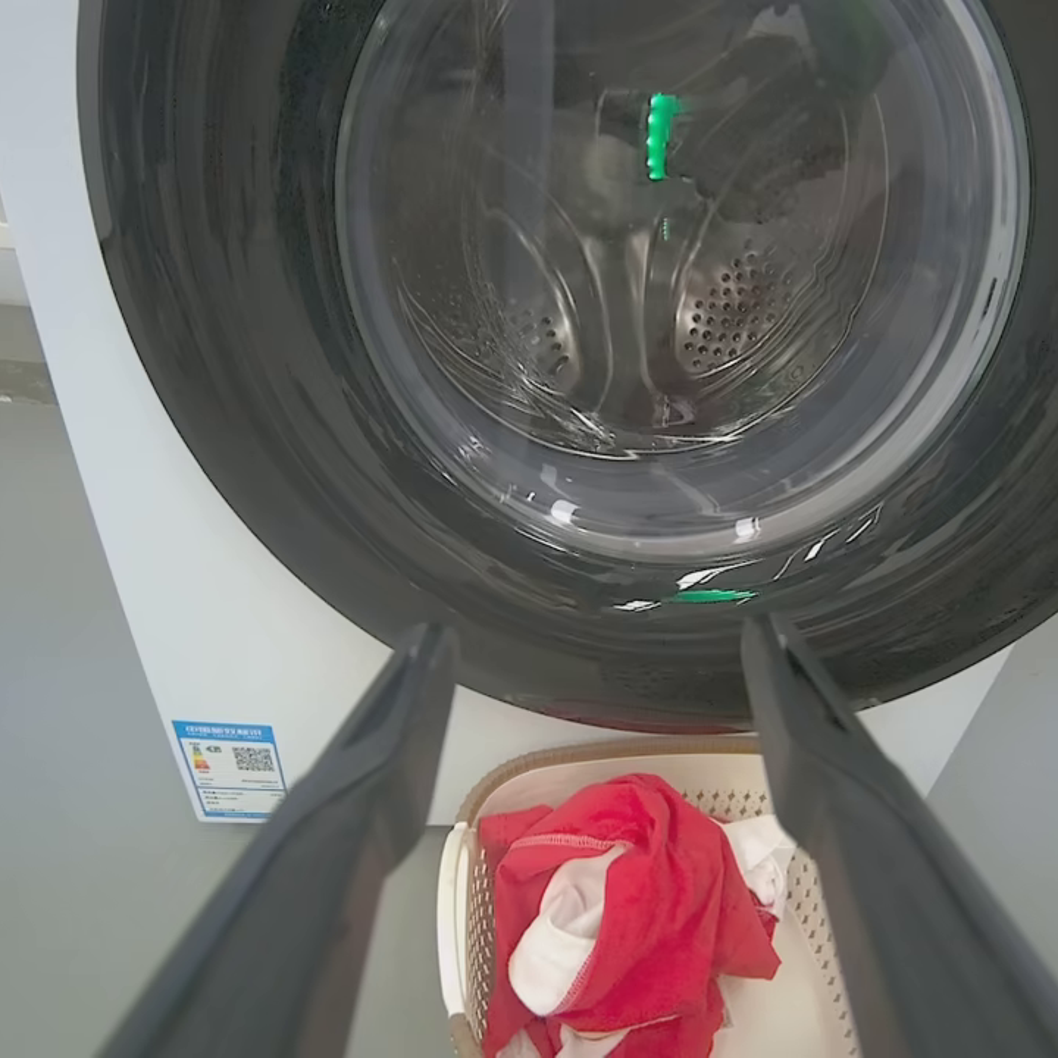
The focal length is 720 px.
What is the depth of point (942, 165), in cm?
32.3
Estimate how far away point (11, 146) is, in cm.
28.4
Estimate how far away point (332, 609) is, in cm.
42.7
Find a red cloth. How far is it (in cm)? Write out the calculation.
Position in the image: (685, 935)
Edge pixels: (496, 919), (760, 914)
Size in the image = √((760 - 496)² + (919 - 914)²) = 264 px
Real size ≈ 15.6 cm
Depth = focal length · real size / size in the image = 720 · 15.6 / 264 = 42.5 cm
